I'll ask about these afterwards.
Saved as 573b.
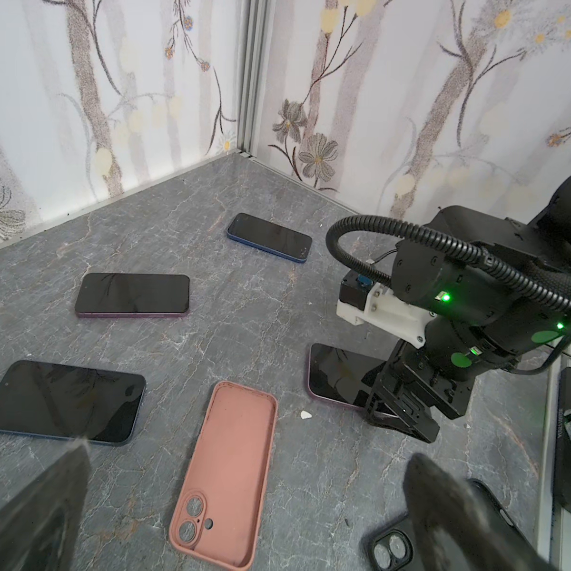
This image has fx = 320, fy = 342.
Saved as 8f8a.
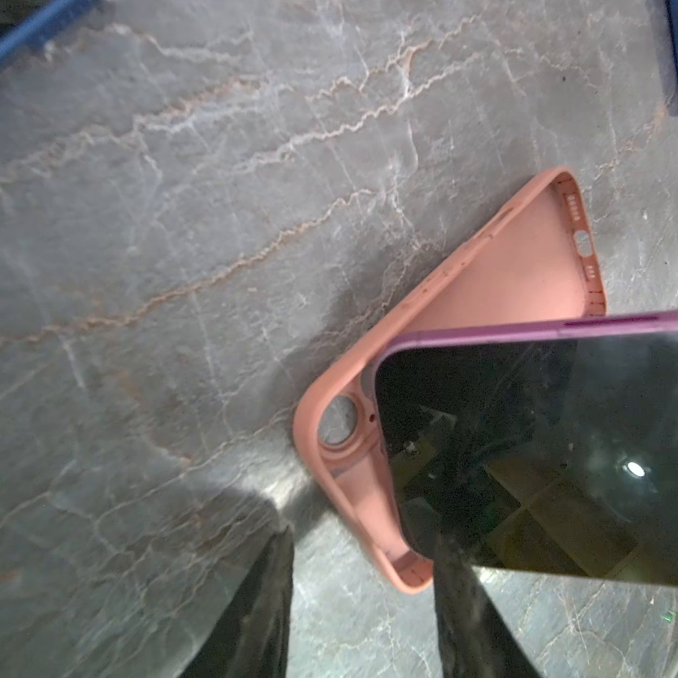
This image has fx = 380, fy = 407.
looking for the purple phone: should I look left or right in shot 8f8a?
right
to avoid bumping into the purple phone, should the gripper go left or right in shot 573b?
right
